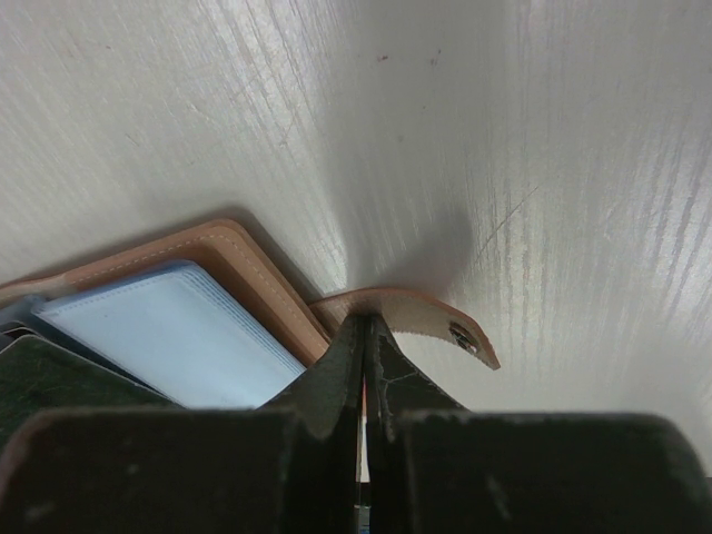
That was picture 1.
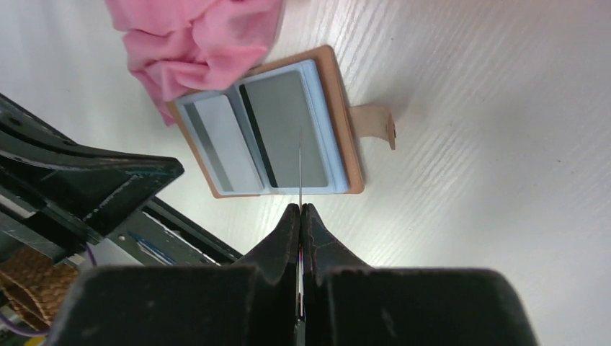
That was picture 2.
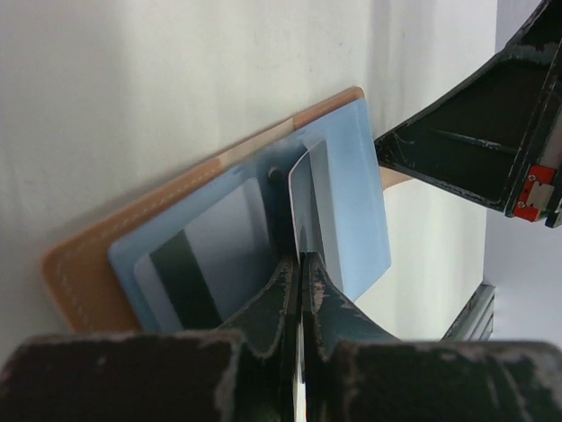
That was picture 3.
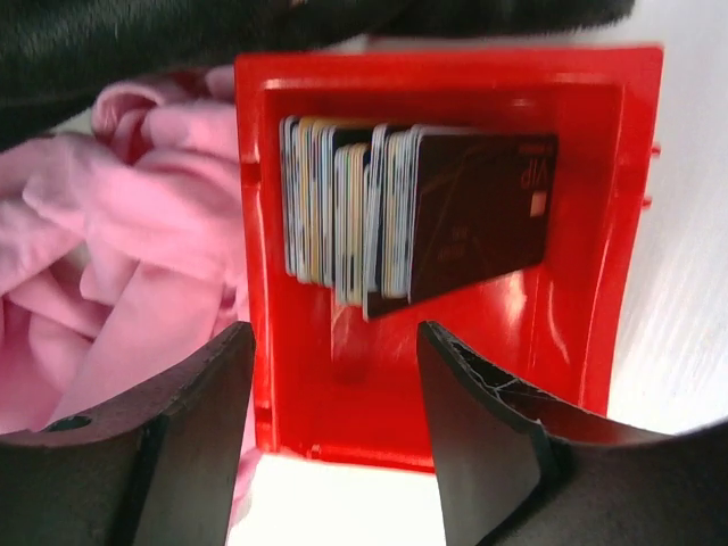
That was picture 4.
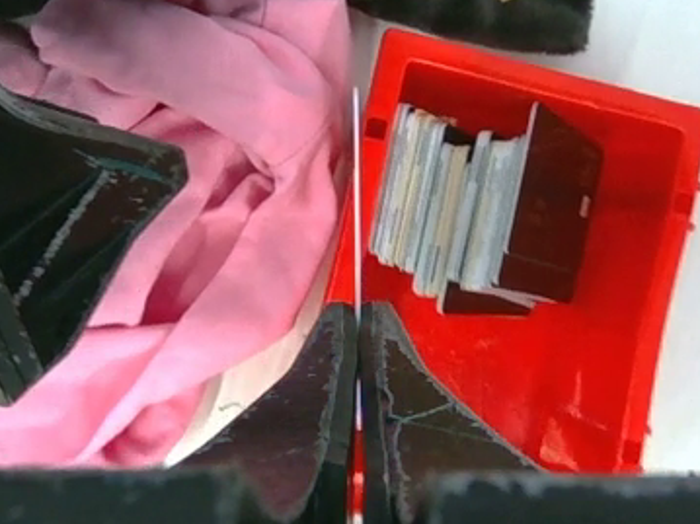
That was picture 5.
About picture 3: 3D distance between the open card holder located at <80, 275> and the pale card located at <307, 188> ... 9cm.
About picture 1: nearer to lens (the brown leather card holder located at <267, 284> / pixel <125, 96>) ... Pixel <125, 96>.
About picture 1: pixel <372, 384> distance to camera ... 9cm.
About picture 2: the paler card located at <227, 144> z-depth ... 26cm.
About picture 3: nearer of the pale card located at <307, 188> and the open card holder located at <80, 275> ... The open card holder.
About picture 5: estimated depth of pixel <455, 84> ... 29cm.
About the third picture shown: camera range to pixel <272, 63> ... 14cm.
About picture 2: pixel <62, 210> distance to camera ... 21cm.
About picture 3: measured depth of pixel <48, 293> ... 9cm.
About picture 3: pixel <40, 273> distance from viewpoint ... 9cm.
